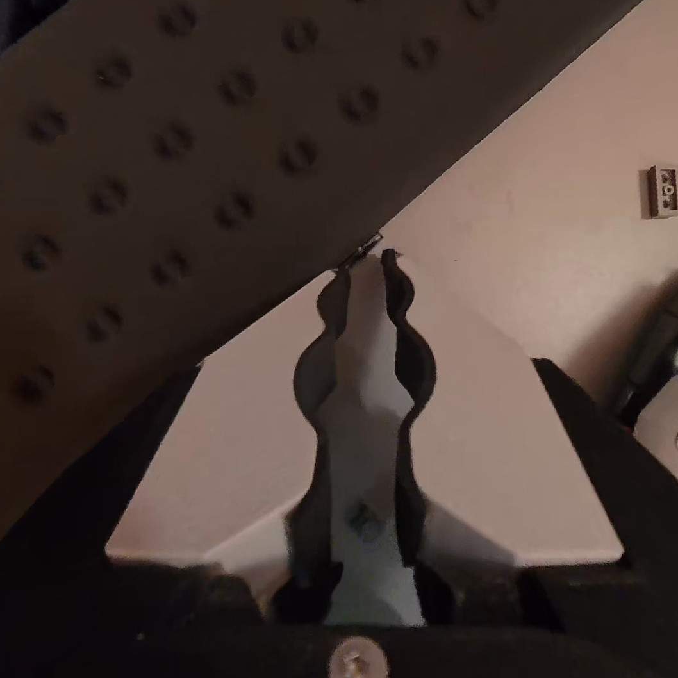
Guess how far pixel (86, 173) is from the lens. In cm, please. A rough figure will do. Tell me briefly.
Relative to the camera, pixel (86, 173) sits at a depth of 13 centimetres.
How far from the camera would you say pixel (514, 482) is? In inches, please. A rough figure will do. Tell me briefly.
From where the picture was taken, pixel (514, 482) is about 3 inches away.
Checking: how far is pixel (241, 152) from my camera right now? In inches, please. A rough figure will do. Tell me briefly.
Seen from the camera, pixel (241, 152) lies at a depth of 5 inches.
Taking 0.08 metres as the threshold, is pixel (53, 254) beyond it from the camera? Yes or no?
yes
